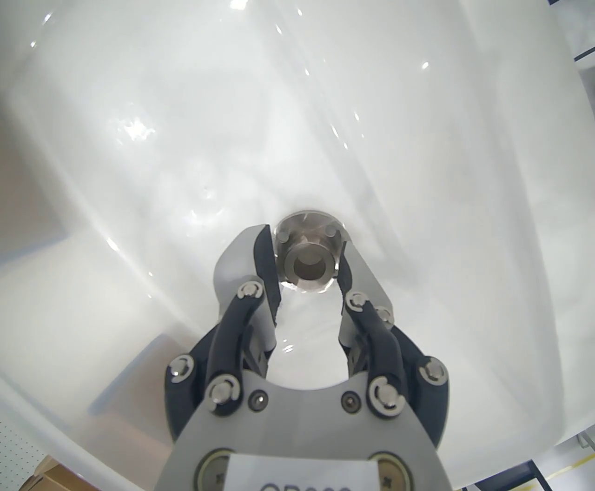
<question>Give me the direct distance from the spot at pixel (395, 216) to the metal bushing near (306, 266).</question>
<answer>around 2.7 inches</answer>
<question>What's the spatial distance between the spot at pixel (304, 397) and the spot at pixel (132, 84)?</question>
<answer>around 6.9 inches</answer>
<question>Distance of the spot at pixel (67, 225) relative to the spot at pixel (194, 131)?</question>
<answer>around 4.6 inches</answer>
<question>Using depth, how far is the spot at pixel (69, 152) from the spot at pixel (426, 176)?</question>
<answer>around 9.0 inches</answer>
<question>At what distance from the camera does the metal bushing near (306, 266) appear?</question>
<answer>around 5.5 inches</answer>
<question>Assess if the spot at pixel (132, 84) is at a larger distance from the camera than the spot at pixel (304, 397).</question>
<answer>yes</answer>
